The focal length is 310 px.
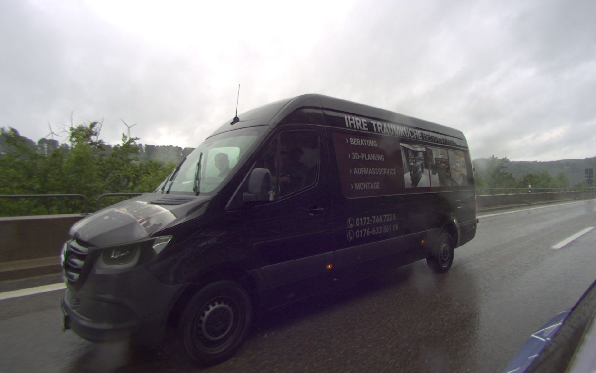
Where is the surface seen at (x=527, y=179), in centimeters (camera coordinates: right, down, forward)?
(3419, -53, 4510)

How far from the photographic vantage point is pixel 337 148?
3618 mm

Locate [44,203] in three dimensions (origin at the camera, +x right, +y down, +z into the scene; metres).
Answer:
(-8.66, 0.67, 10.68)

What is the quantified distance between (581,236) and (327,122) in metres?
9.60

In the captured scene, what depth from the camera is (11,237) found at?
17.3 feet

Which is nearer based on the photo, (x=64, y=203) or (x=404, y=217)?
(x=404, y=217)

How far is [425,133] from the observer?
5.02 metres

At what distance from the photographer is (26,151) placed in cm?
1007

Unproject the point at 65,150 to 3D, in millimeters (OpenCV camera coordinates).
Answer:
(-8218, -1110, 11075)

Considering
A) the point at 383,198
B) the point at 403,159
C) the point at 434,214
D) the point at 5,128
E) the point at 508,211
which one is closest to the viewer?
the point at 383,198

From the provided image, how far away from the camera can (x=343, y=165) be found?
3.49m

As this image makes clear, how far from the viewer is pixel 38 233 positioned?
5490 mm

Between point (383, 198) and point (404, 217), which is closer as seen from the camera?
point (383, 198)

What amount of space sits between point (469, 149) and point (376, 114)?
306 centimetres

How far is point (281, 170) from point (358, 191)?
93cm

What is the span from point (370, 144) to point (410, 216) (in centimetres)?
119

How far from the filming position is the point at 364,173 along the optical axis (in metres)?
3.91

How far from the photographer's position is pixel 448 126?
5.68 m

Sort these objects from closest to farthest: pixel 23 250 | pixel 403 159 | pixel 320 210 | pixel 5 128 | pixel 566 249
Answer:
pixel 320 210
pixel 403 159
pixel 23 250
pixel 566 249
pixel 5 128

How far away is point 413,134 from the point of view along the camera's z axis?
4.80 meters

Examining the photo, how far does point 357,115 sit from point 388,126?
815 mm

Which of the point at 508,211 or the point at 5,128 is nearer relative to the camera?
the point at 5,128

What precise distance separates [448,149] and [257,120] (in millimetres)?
3672
